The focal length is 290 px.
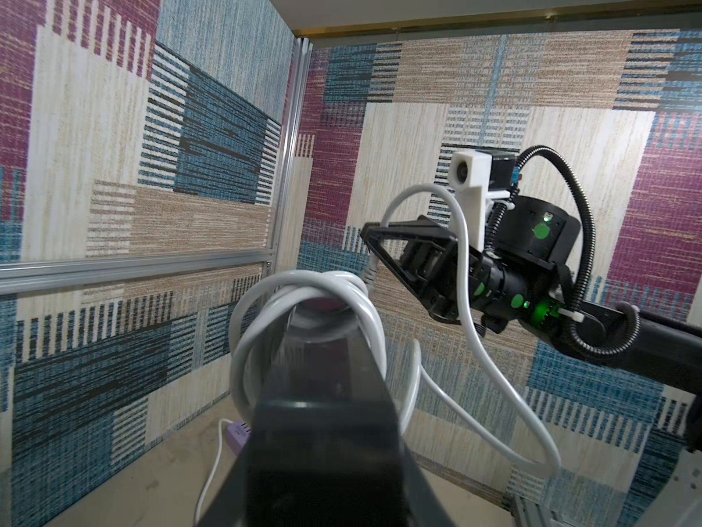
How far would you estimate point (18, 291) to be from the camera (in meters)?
0.315

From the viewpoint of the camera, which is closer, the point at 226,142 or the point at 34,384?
the point at 34,384

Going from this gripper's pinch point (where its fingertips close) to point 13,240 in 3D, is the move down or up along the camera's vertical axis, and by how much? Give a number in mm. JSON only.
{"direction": "up", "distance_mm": 75}

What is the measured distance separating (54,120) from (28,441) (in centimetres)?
42.1

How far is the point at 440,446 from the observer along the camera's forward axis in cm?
77.1

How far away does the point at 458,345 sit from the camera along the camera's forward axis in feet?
2.421

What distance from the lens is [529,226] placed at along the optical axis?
0.341 metres

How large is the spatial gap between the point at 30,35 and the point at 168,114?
192mm

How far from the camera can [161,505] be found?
487 mm

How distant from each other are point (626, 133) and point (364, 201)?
539 millimetres

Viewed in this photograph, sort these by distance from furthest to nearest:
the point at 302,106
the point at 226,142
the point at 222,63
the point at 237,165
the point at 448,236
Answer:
the point at 302,106 → the point at 237,165 → the point at 226,142 → the point at 222,63 → the point at 448,236

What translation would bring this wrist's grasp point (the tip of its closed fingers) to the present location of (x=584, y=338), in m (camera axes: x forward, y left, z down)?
(0.249, -0.259, 0.028)

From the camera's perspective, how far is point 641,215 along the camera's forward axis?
0.636 metres

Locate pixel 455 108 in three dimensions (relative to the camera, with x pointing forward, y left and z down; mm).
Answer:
(703, -239, -340)

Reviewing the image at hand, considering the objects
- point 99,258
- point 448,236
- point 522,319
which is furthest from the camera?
point 99,258

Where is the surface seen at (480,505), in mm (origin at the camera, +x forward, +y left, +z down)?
(660, -269, 476)

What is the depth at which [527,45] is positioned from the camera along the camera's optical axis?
2.147 feet

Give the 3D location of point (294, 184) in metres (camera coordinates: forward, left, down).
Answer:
(0.840, 0.168, -0.216)

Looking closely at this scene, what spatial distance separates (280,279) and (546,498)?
893mm

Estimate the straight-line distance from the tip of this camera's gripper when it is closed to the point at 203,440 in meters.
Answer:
0.707

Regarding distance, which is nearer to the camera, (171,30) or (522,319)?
(522,319)

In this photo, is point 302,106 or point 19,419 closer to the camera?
point 19,419

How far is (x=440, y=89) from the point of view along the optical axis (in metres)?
0.708

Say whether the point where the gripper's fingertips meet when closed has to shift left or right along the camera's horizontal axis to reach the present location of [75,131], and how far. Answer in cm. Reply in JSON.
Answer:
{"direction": "left", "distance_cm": 35.5}

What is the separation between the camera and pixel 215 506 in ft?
0.204

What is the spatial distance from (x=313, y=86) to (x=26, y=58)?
24.27 inches

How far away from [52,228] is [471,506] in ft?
2.871
